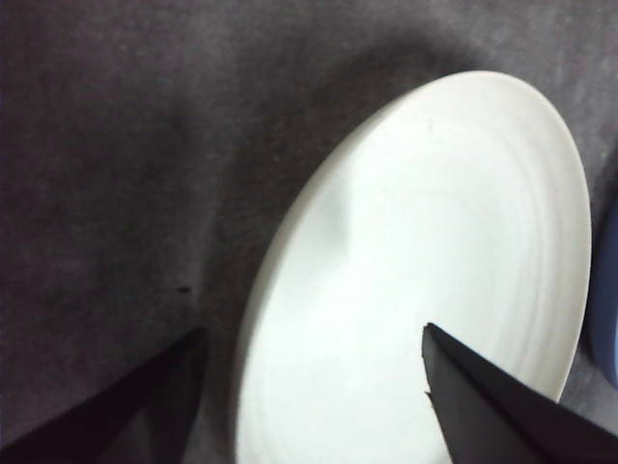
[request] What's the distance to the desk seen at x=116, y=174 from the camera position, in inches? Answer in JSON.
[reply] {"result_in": 4.5}
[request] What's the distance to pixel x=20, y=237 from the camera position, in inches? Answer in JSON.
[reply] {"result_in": 4.1}
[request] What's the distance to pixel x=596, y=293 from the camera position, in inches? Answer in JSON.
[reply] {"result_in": 11.3}
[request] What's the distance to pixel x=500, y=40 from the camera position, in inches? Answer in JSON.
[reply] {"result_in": 7.9}
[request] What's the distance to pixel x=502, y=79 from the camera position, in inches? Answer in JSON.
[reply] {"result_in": 6.4}
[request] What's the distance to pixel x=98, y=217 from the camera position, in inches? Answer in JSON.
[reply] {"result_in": 4.5}
